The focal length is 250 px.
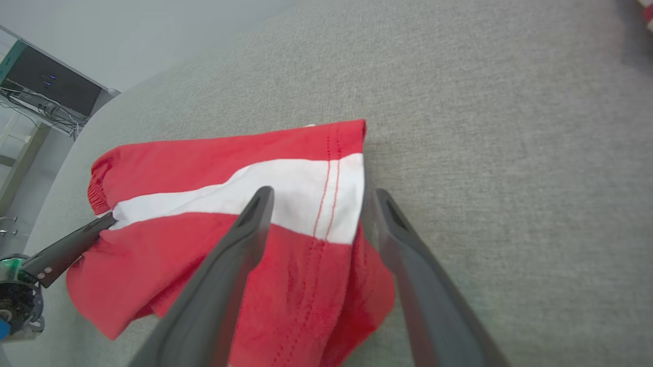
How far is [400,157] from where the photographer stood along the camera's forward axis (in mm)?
147

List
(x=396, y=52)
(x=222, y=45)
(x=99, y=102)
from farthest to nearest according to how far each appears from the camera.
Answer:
(x=99, y=102) → (x=222, y=45) → (x=396, y=52)

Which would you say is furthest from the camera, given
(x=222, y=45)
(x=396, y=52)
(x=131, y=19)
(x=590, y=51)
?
(x=131, y=19)

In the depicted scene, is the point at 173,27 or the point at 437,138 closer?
the point at 437,138

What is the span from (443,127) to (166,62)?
896 mm

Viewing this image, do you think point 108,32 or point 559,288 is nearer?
point 559,288

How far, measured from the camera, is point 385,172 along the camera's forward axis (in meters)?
0.15

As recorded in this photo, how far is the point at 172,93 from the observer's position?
0.33m

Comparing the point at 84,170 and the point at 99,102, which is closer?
the point at 84,170

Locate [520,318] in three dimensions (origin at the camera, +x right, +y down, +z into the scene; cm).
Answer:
(8.0, 5.7, 9.9)

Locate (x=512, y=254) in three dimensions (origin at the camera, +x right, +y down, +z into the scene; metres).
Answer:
(0.083, 0.033, 0.108)

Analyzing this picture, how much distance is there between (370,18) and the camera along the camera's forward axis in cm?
21.2

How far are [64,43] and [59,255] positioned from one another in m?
0.90

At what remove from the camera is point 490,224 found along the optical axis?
11.5 cm

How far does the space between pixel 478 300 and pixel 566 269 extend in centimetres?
3.7

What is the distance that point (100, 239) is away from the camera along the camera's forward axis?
22.4 centimetres

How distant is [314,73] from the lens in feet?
0.69

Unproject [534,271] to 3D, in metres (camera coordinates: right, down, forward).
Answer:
(0.089, 0.039, 0.102)

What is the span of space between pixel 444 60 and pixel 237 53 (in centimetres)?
23.8

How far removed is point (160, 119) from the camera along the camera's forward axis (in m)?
0.31

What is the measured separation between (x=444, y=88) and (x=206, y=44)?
2.412 feet

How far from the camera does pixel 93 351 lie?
217 mm
